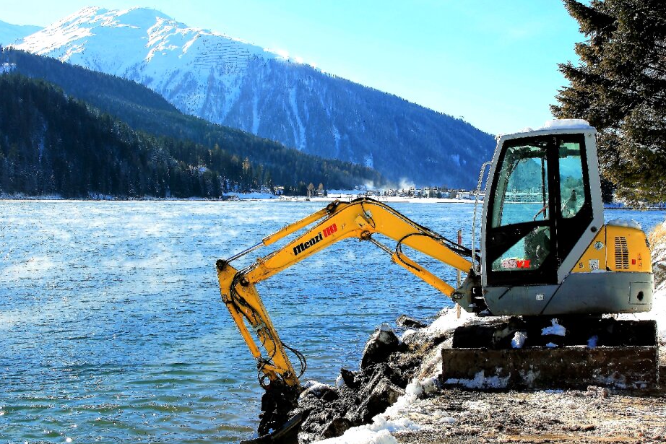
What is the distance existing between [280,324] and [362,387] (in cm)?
996

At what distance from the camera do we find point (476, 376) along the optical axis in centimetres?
924

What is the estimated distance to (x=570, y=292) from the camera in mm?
9102

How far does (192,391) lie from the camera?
560 inches

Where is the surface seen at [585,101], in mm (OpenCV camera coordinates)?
(8648, -4132, 23490)

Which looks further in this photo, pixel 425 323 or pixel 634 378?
pixel 425 323

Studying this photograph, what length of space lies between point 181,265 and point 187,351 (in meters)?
21.1

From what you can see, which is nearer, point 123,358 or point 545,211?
point 545,211

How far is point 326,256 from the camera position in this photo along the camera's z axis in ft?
148

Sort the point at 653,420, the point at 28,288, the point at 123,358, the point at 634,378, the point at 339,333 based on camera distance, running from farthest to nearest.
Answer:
1. the point at 28,288
2. the point at 339,333
3. the point at 123,358
4. the point at 634,378
5. the point at 653,420

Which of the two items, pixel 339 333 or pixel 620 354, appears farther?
pixel 339 333

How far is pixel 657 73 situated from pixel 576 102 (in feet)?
13.2

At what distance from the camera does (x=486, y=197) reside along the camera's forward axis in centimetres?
918

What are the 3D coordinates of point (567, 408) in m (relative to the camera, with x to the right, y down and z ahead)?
(2.76, 2.20, 8.08)

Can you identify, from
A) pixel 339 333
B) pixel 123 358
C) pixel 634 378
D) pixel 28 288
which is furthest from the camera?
pixel 28 288

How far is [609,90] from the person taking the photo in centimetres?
2047

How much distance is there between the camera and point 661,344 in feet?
36.1

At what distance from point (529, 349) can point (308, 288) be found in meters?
21.2

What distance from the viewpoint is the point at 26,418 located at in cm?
1260

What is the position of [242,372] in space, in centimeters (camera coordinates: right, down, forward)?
(-206, 344, 1562)

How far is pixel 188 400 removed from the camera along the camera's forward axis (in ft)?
45.0

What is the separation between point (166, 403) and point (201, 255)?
31.1 m

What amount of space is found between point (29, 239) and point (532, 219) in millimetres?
53787
